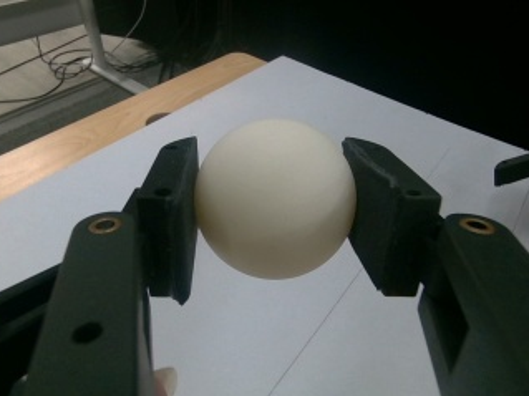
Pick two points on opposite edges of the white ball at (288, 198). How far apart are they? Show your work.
Actual size ~ 4.5 cm
Edges: (196, 198), (355, 198)
Size in pixels = 355 - 196 = 159 px
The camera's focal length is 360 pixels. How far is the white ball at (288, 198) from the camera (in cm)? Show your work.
Distance = focal length * actual size / size in pixels = 360 * 4.5 / 159 = 10.2 cm
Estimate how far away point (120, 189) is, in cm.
36.1
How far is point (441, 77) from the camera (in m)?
0.98
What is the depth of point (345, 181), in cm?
10.3
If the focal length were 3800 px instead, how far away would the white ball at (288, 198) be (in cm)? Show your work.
Distance = focal length * actual size / size in pixels = 3800 * 4.5 / 159 = 107.5 cm
